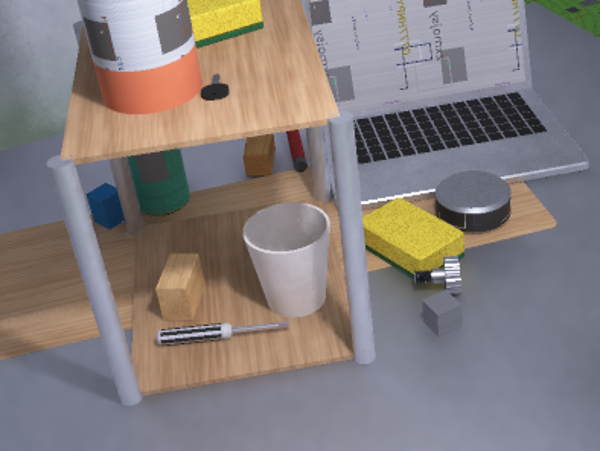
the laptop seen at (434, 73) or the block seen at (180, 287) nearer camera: The block.
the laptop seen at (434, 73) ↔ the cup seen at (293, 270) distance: 18.6 in.
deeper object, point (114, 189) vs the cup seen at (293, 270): Point (114, 189).
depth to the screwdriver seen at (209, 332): 37.0 in.
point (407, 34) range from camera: 49.4 in.
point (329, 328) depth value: 37.2 in.
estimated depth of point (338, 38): 49.1 in.
